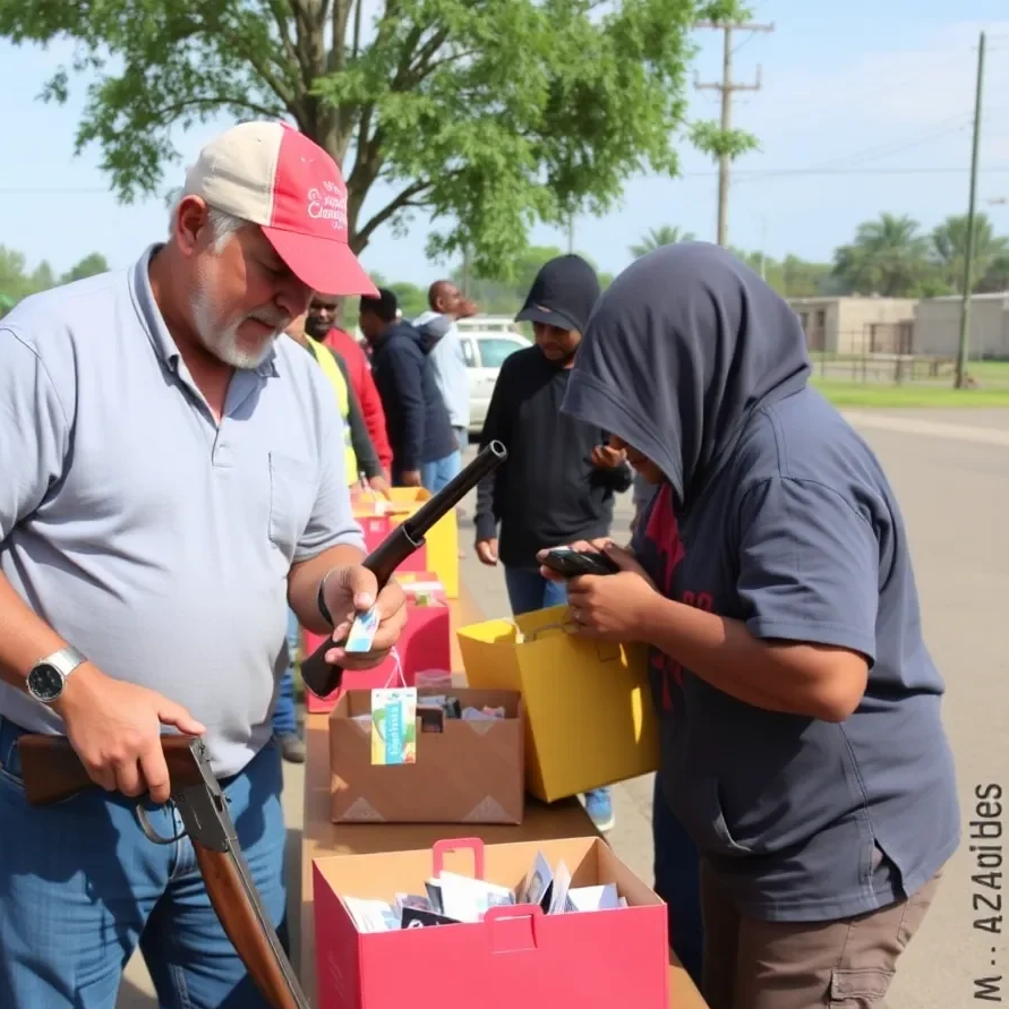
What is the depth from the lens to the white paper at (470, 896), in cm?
199.6
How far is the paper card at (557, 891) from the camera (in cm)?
194.3
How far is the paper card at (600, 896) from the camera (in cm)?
191.4
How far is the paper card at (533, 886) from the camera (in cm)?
200.8
